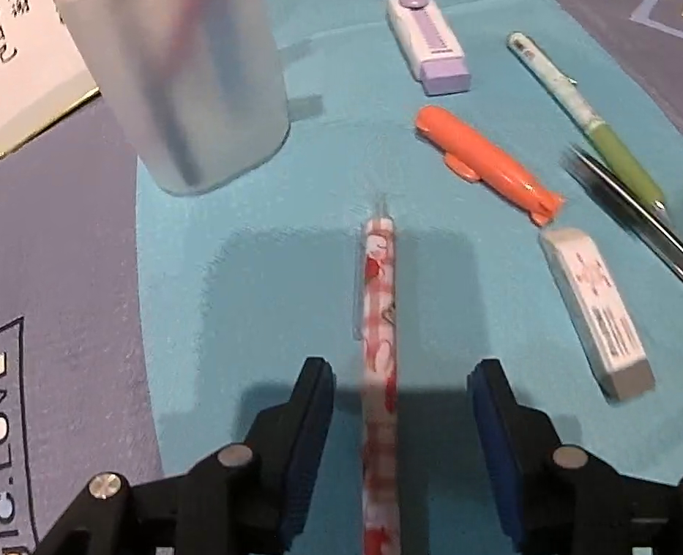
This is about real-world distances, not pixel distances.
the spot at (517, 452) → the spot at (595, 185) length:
12.1 centimetres
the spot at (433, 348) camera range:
13.6 centimetres
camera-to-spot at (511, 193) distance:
15.1 centimetres
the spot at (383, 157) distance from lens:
17.3 centimetres
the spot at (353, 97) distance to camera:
19.1 centimetres
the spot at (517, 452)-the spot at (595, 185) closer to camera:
the spot at (517, 452)
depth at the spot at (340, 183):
16.9 centimetres
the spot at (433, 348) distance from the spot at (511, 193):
6.4 centimetres
